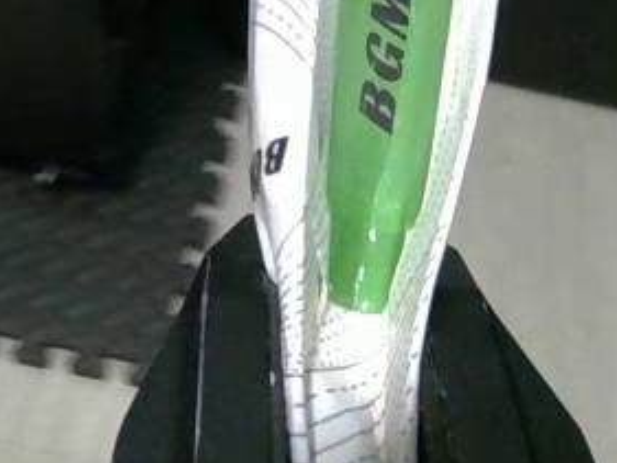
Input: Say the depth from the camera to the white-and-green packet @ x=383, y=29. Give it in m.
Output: 0.080 meters
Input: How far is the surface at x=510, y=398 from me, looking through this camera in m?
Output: 0.076 meters
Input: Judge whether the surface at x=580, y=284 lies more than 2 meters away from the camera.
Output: no
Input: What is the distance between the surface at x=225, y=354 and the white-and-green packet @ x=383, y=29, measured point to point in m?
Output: 0.032 meters
